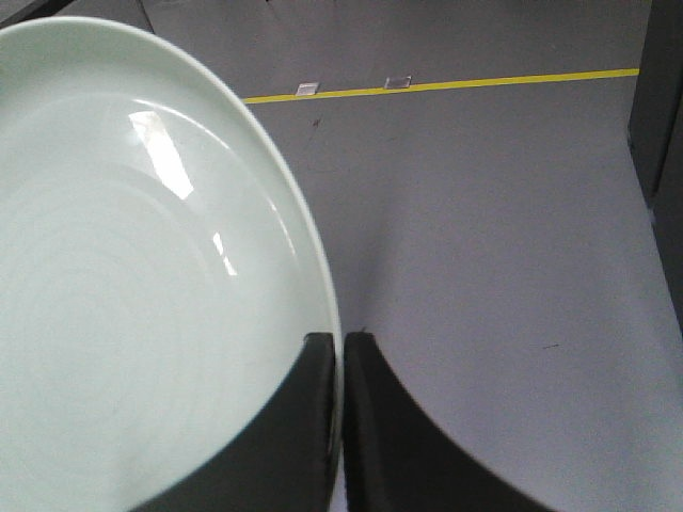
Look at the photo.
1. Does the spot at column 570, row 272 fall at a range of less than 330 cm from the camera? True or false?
true
